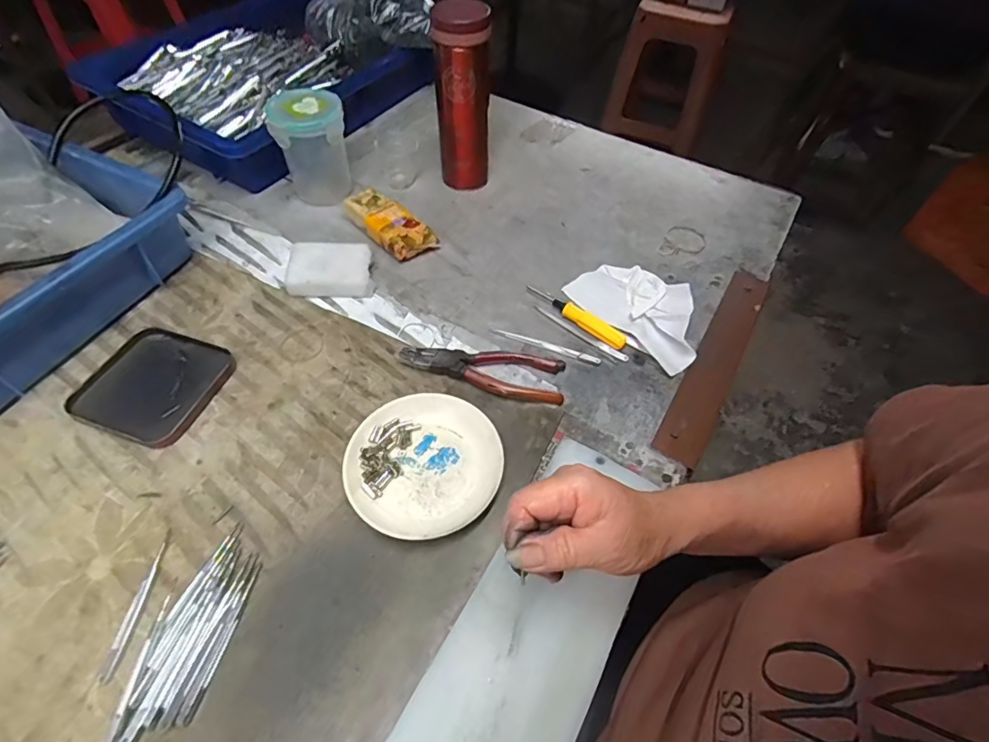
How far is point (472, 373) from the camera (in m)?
0.449
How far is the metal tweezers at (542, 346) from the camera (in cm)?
48.7
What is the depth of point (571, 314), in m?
0.496
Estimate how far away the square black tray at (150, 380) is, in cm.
44.0
